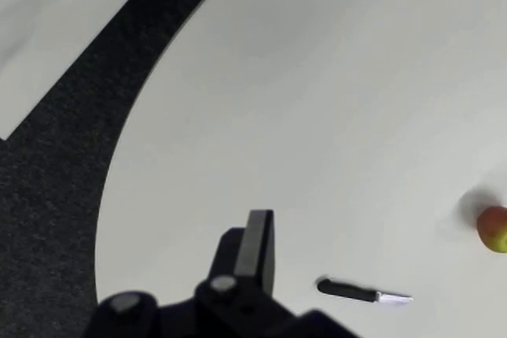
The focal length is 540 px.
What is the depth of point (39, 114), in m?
1.325
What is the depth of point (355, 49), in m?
0.688
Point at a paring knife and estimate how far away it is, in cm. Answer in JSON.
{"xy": [336, 288], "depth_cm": 83.1}
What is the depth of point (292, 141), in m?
0.720
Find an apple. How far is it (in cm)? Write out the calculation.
Location: (500, 224)
Edge pixels: (501, 206), (501, 252)
Apparent size = 252 - 206 = 46 px
True size ≈ 6.9 cm
Distance from the camera = focal length * true size / apparent size = 540 * 6.9 / 46 = 81.0 cm
